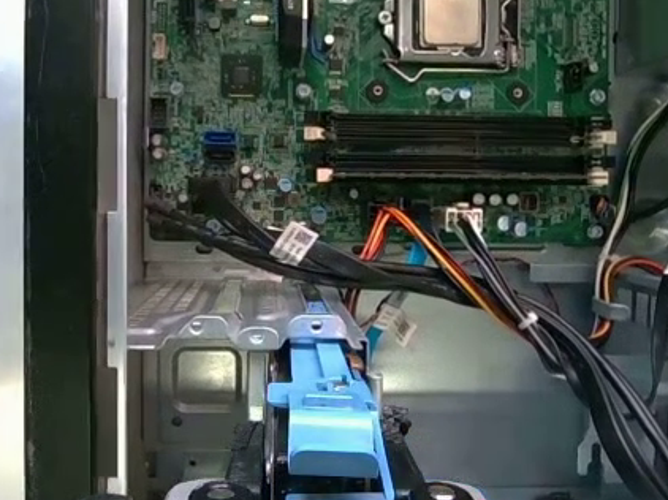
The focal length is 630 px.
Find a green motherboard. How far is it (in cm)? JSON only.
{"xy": [379, 24], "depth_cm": 32.8}
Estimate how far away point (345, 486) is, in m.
0.12
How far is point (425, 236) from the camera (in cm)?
28.8
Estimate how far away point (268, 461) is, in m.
0.13
